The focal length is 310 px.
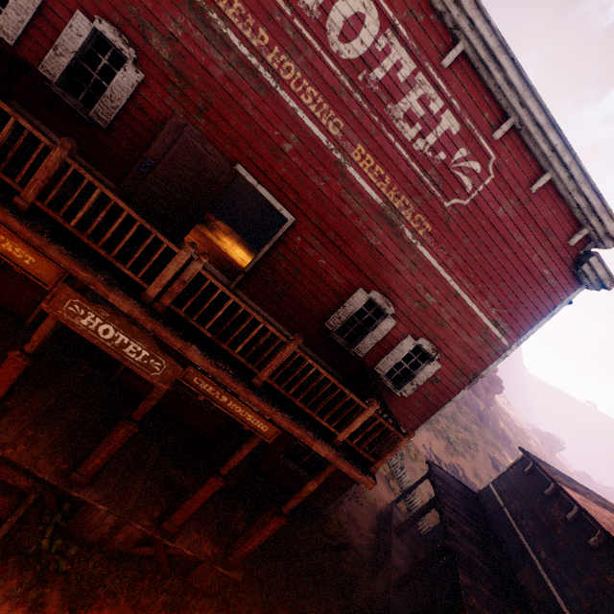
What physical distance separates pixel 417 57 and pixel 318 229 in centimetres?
419

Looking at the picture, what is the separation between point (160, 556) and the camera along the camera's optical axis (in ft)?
20.9

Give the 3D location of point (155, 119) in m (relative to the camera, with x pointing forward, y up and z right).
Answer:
(6.52, 3.98, -3.21)

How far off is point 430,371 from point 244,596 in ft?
24.1

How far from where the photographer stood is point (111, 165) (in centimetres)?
671

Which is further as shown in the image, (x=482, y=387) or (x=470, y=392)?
(x=482, y=387)

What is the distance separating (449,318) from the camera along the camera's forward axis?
336 inches

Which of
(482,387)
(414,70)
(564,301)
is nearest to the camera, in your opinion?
(414,70)

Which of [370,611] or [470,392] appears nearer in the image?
[370,611]

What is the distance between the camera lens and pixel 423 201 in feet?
24.8

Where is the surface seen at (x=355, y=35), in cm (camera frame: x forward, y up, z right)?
(643, 567, 101)

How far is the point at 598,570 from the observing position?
7.83m

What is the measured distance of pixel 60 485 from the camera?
217 inches

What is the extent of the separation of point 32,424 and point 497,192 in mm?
11393

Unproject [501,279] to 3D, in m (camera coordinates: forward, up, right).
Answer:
(8.35, 0.74, 5.28)

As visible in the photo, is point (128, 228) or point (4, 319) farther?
point (4, 319)

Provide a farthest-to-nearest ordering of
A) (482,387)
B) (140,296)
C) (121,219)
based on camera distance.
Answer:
(482,387) > (140,296) > (121,219)

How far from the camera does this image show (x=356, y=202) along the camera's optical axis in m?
7.41

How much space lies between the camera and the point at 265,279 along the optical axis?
7742 mm

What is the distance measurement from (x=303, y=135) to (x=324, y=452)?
21.6ft

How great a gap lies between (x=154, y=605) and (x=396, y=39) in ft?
41.1

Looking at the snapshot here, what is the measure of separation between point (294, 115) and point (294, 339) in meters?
5.05

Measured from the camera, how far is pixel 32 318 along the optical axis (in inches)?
291
